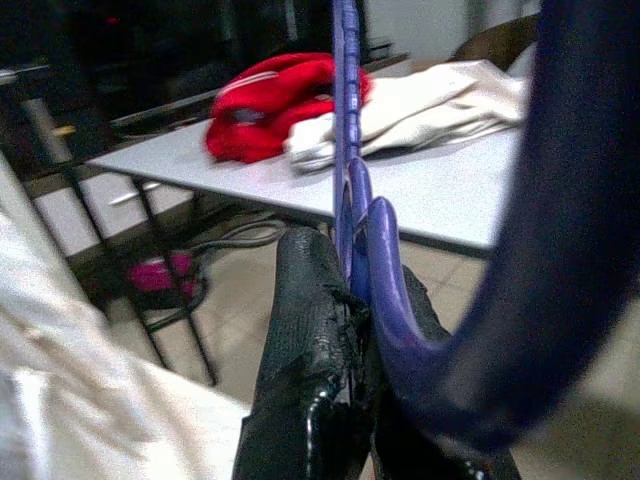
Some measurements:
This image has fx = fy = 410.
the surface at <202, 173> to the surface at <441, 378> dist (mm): 589
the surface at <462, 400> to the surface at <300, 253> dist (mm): 38
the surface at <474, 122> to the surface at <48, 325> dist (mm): 535
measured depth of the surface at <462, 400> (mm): 60
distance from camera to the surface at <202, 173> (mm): 606
